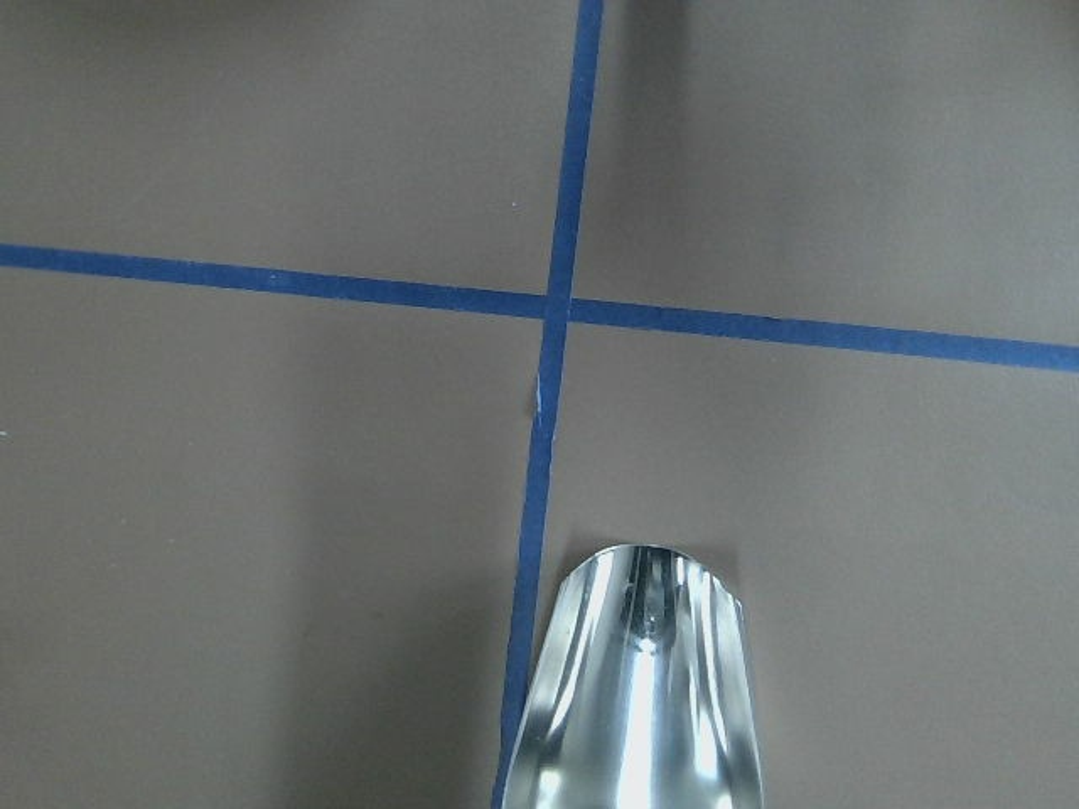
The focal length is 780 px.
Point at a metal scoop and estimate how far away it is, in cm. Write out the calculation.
Location: (638, 712)
Edges: (535, 677), (747, 677)
Size in the image = 747 - 535 = 212 px
Real size ~ 8.4 cm
Depth = focal length * real size / size in the image = 780 * 8.4 / 212 = 30.9 cm
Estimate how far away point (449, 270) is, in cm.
33.2
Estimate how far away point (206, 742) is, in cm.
34.4
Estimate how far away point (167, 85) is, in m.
0.341
